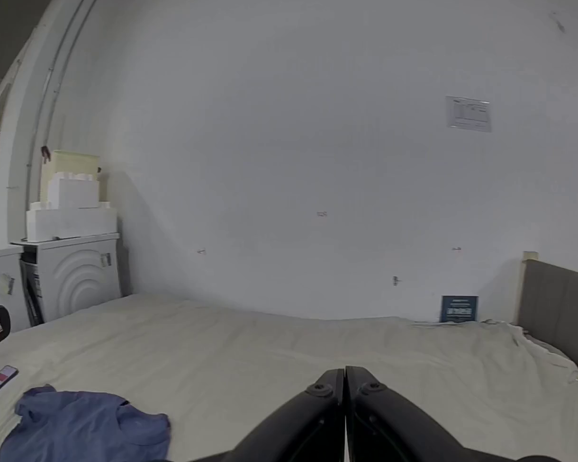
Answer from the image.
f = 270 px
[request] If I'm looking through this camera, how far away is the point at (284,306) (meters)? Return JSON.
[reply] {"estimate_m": 1.252}
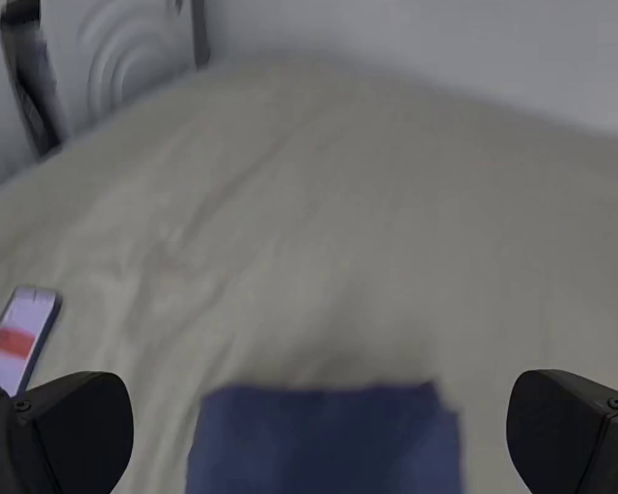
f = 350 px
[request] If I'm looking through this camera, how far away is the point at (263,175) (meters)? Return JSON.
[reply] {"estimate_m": 0.533}
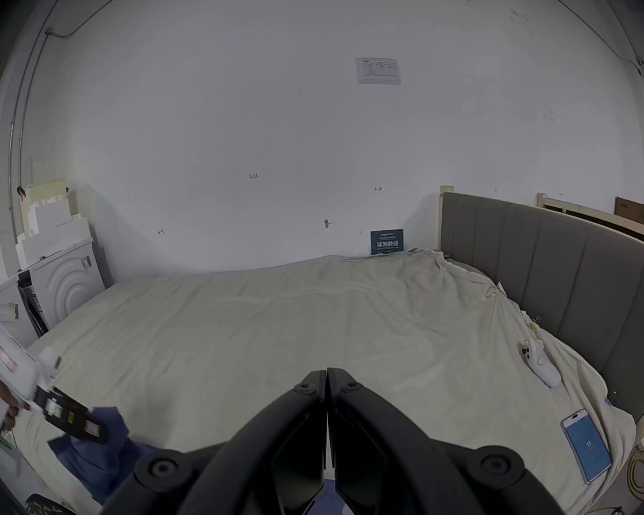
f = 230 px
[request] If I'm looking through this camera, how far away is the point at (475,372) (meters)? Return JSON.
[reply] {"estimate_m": 0.368}
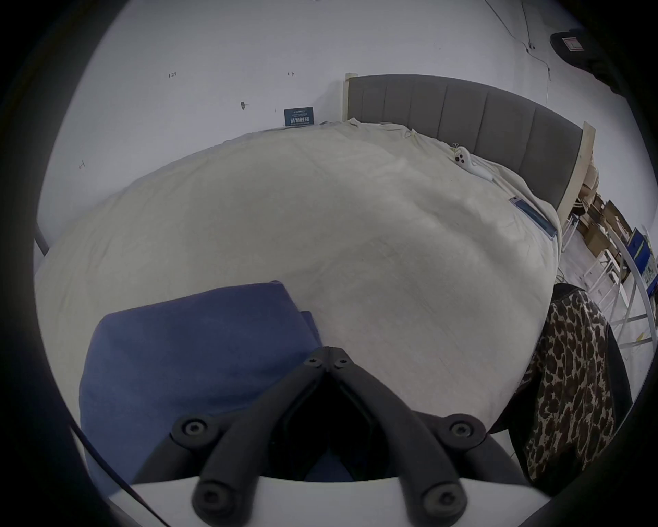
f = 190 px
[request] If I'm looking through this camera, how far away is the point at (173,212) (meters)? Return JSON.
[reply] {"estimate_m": 0.250}
